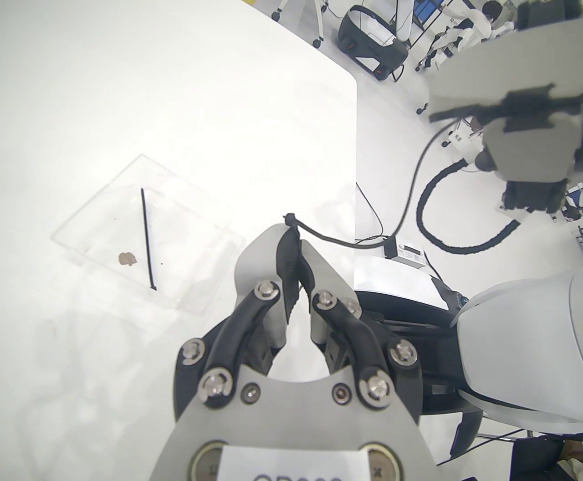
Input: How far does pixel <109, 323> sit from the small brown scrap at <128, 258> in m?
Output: 0.053 metres
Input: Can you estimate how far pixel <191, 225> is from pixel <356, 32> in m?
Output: 2.505 metres
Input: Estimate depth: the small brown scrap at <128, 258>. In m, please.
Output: 0.182 metres
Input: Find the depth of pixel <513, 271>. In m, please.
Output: 1.908 metres
